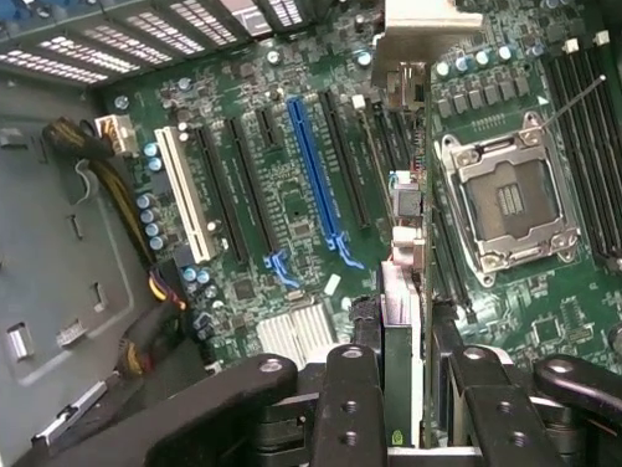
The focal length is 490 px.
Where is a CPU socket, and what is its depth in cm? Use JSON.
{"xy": [513, 209], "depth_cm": 31.7}
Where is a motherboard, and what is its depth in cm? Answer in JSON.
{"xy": [272, 150], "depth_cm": 31.1}
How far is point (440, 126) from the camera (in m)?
0.315
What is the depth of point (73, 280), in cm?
24.1
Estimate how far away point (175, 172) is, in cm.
30.0
